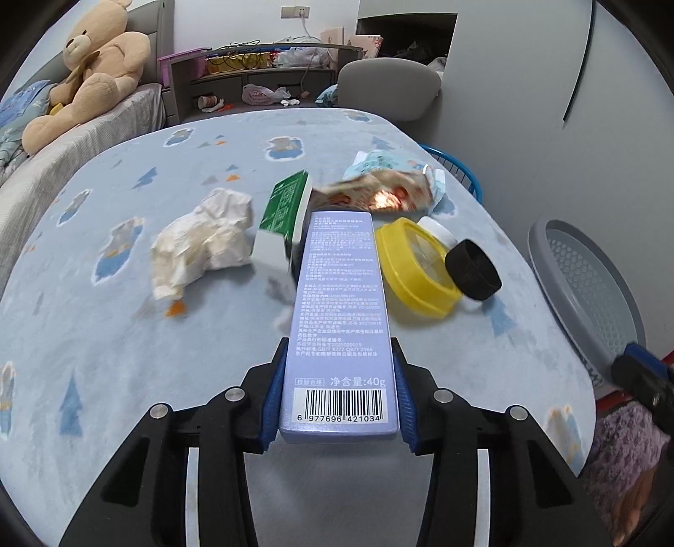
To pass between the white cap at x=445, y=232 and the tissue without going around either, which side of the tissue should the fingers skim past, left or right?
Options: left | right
right
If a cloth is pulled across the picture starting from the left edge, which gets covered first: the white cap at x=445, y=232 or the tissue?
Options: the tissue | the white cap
the tissue
